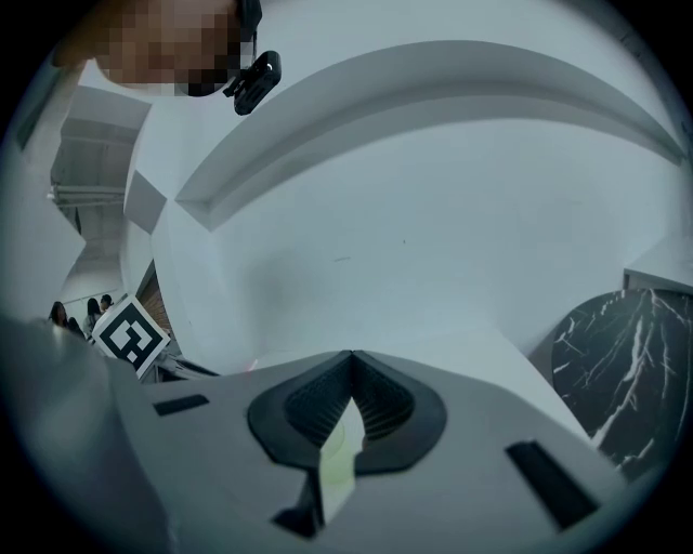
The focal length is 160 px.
> What's the range from the camera to the point at (489, 215)? Measure in cm. Tell me briefly.
Somewhere near 32.1 cm.
> depth of the point at (328, 150)
Measure in cm. Tell me briefly.
About 40.1 cm.
> i need the depth for the point at (245, 306)
Measure in cm. Tell me briefly.
Around 60.9 cm.
> I need to know: is the point at (380, 291) nearer the camera than the point at (213, 215) is?
yes
> How far into the scene is the point at (291, 334), counting from the camera? Measure in cm. Answer in a sentence.
I'd estimate 55.7 cm.
> Could you estimate how far the point at (209, 228) is from the camera? Measure in cm. Tell me briefly.
Estimated at 59.7 cm.
> Tell me how far it is between the point at (380, 291) and the point at (489, 215). Measure in cm. Tell me briefly.
Around 34.8 cm, point to point.
> How far does the point at (245, 306) sit from the point at (291, 334)? Measure in cm. Tell me briefly.
Straight line: 24.6 cm.
